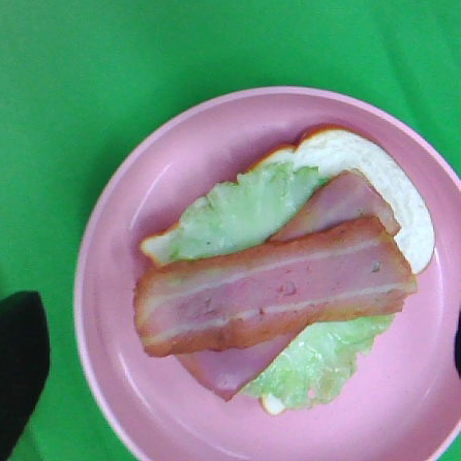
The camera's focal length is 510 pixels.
Quick one: is the bacon strip at pixel 347,272 under 2 centimetres wide? -> No
how long is the thing, the bacon strip at pixel 347,272 -> 13.4 centimetres
Estimate the distance between the camera and the bacon strip at pixel 347,272. -> 25.2 centimetres
